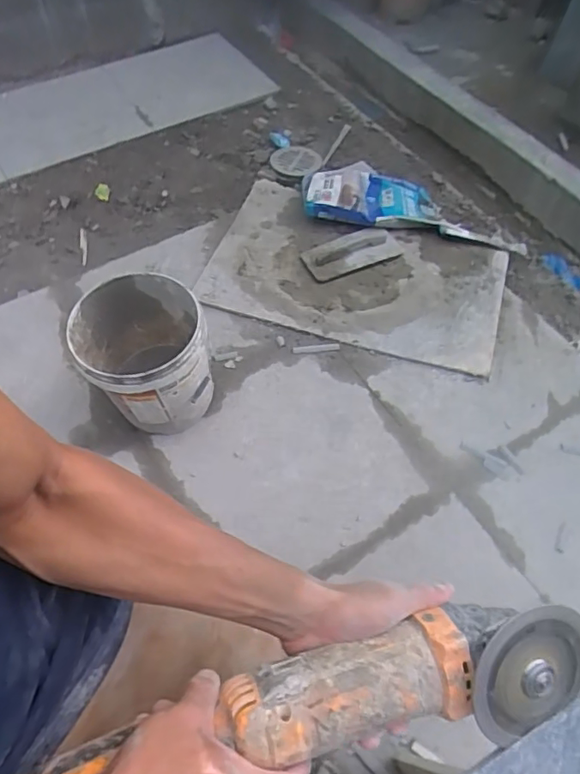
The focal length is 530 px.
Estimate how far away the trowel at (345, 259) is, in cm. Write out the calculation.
Opposite edges: (306, 269), (394, 238)
Actual size ≈ 29.8 cm
Size in pixels = √((394 - 306)² + (269 - 238)²) = 93 px
Depth = focal length · actual size / size in pixels = 530 · 29.8 / 93 = 169.8 cm
